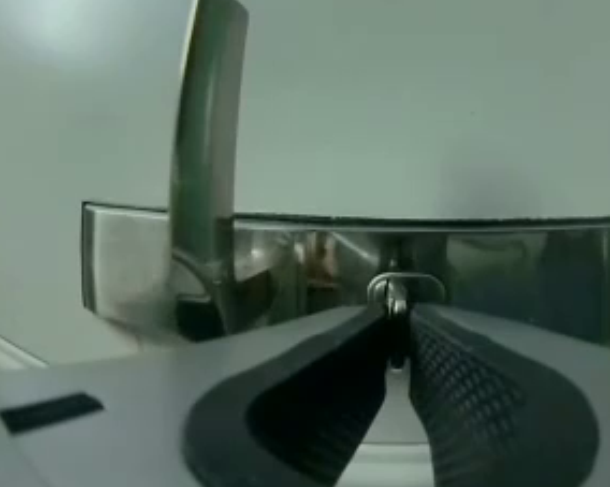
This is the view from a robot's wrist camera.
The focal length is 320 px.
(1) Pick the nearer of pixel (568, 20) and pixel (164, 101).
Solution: pixel (568, 20)
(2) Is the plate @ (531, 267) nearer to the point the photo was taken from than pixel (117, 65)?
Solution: Yes
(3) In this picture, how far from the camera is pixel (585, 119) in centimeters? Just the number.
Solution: 12.1
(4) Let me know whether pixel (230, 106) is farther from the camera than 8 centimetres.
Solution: Yes
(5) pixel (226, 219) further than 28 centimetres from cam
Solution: No
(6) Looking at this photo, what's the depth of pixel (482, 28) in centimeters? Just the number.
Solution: 13.0
